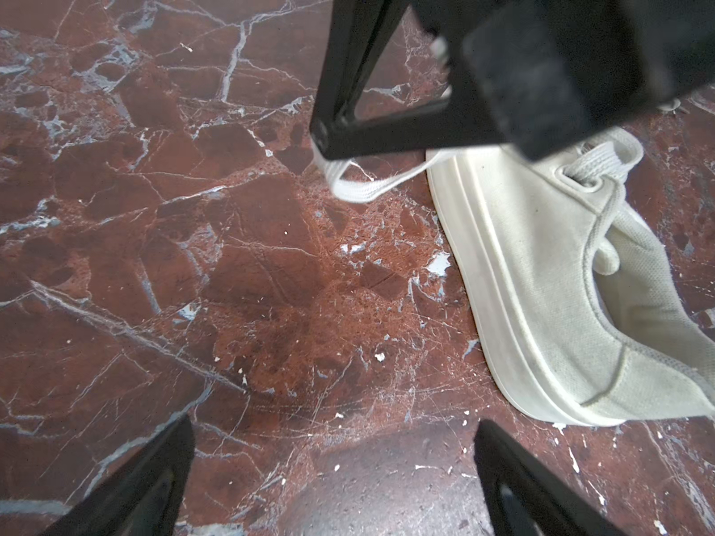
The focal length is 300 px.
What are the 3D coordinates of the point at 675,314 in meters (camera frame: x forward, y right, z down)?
(0.171, 0.163, 0.022)

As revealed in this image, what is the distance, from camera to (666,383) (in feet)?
0.482

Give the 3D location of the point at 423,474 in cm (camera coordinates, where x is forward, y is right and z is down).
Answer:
(18.5, 3.8, 11.6)

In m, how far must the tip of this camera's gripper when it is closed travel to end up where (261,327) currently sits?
0.108

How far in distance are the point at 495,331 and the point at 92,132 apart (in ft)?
0.993

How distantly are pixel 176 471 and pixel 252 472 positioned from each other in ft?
0.316

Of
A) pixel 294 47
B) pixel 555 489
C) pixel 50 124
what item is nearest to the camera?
pixel 555 489

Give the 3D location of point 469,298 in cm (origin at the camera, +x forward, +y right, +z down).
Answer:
(22.5, 7.9, 2.0)

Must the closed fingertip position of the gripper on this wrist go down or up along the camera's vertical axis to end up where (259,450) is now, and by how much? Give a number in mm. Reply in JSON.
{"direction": "down", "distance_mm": 47}

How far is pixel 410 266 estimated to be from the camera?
22.3 cm

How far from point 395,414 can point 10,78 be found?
344 millimetres

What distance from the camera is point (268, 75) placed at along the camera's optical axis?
0.242 meters

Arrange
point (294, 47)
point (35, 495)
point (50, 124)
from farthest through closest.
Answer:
1. point (294, 47)
2. point (50, 124)
3. point (35, 495)

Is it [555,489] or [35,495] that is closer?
[555,489]

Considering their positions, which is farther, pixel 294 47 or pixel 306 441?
pixel 294 47

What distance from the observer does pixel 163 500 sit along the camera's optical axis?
79 mm

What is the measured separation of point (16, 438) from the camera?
14.3 centimetres

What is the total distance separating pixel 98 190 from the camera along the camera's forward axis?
186 millimetres

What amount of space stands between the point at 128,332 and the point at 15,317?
0.204 feet

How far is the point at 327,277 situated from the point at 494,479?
14.1 cm

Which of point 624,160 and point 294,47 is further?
point 294,47

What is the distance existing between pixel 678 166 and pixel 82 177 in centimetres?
51.0

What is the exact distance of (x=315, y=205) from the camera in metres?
0.219

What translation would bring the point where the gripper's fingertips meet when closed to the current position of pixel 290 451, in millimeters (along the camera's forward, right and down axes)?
(77, -31, 49)

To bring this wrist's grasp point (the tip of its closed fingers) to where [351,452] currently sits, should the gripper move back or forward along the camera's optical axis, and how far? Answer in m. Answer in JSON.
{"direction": "forward", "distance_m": 0.085}

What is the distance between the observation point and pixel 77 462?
0.146 metres

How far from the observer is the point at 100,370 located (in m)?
0.159
